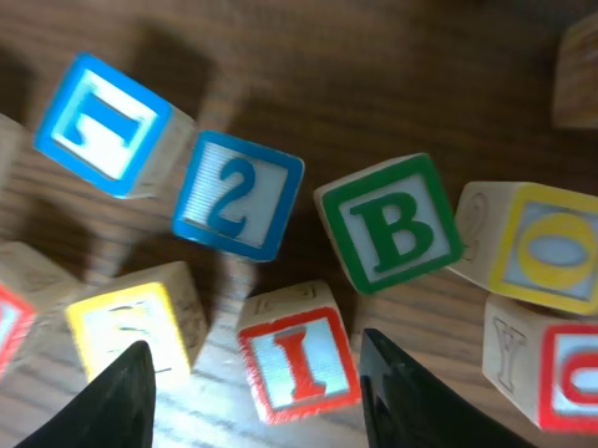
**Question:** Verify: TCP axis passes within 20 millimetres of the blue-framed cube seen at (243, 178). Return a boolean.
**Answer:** False

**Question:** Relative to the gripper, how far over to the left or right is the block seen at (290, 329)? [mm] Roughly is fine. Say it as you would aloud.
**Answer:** Twelve millimetres right

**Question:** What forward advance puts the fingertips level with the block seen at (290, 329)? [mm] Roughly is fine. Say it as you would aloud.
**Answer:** Eighteen millimetres

